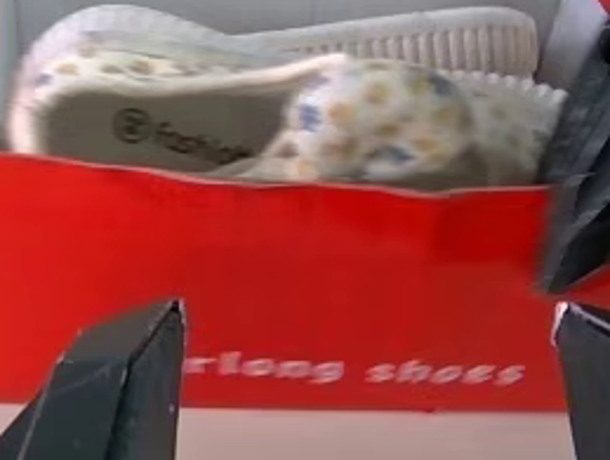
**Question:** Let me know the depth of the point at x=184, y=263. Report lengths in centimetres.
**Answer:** 20.1

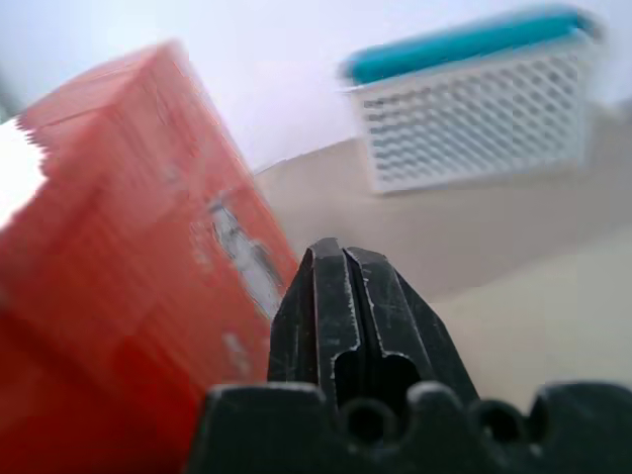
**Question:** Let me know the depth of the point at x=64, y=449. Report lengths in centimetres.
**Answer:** 8.3

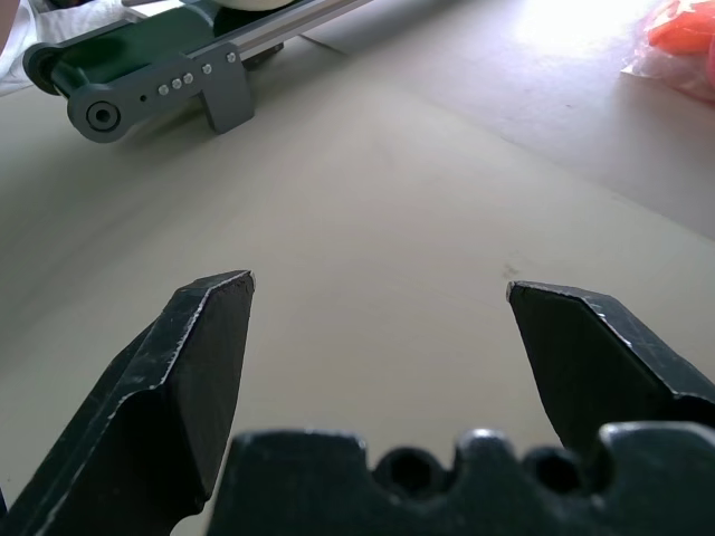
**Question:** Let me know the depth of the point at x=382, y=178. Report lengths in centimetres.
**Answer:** 30.5

